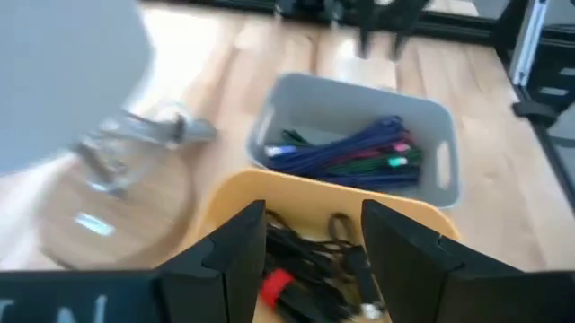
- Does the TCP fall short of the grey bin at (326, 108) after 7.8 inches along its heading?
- yep
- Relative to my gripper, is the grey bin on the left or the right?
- right
